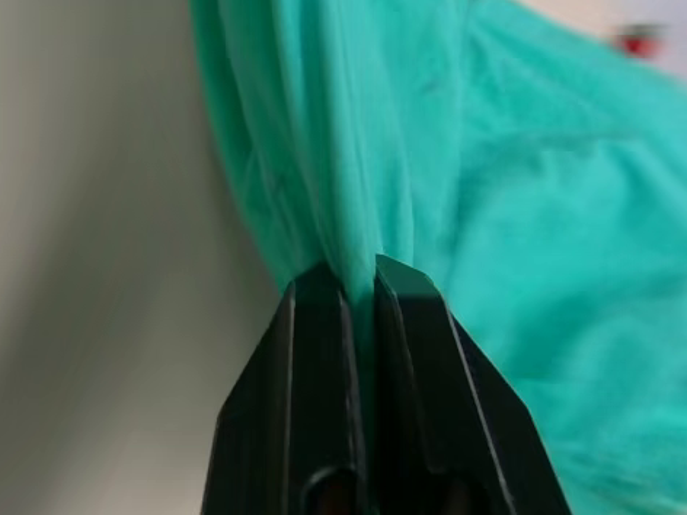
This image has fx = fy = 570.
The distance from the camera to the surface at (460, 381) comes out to 6.7 centimetres.
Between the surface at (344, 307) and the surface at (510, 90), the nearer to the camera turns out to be the surface at (344, 307).
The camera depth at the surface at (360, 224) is 8.5 centimetres.
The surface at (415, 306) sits 7.4 centimetres from the camera.
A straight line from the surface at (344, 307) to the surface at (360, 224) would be 1.6 centimetres long.
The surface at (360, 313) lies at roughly 7.9 centimetres from the camera.
